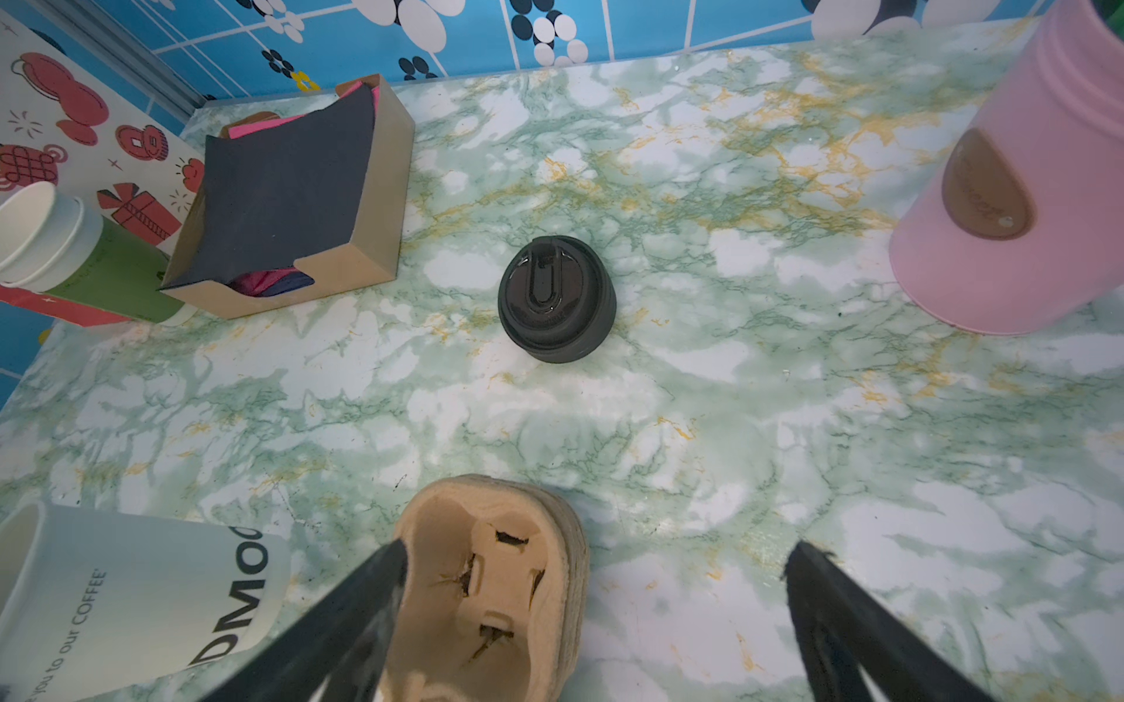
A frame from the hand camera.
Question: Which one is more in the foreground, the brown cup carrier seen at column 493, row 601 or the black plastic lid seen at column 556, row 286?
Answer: The brown cup carrier.

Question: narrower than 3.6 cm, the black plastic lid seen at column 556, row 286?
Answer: No.

